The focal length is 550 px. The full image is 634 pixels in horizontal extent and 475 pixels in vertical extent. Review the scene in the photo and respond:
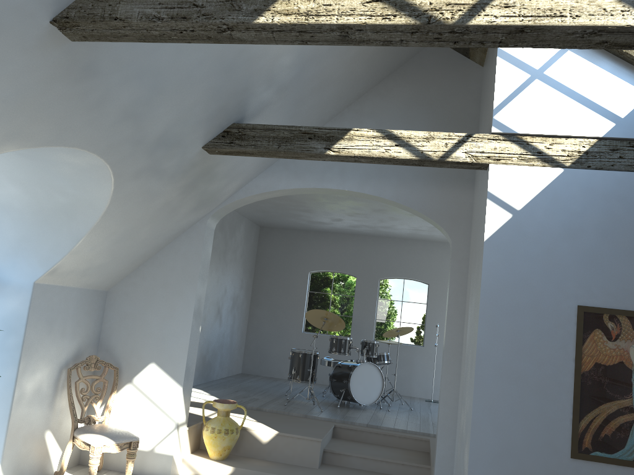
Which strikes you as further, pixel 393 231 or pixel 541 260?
pixel 393 231

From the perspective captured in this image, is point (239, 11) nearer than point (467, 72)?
Yes

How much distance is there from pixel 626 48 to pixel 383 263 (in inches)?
329

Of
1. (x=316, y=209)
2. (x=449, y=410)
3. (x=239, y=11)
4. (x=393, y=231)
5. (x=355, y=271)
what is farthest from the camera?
(x=355, y=271)

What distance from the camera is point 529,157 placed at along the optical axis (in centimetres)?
415

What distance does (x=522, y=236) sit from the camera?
4054 millimetres

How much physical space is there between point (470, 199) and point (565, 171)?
1.39 m

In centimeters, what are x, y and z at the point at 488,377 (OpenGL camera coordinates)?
(123, -101, -394)

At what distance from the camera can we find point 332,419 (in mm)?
7073

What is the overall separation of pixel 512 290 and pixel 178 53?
283 centimetres

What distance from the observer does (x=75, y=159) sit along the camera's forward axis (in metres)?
4.02

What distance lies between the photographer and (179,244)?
590 centimetres

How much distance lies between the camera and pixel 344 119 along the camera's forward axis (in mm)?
5789

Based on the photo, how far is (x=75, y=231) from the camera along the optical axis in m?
4.70

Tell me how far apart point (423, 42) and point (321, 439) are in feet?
15.4

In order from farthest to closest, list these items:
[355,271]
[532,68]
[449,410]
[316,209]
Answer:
1. [355,271]
2. [316,209]
3. [449,410]
4. [532,68]

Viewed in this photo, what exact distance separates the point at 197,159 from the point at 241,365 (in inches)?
268

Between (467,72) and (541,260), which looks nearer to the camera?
(541,260)

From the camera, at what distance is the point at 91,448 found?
497cm

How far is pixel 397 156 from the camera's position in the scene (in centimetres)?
433

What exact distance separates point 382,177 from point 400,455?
3231mm

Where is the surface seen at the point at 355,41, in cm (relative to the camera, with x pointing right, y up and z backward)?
(18, 92, -258)

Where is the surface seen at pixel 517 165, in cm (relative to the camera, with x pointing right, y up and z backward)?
(152, 55, -417)
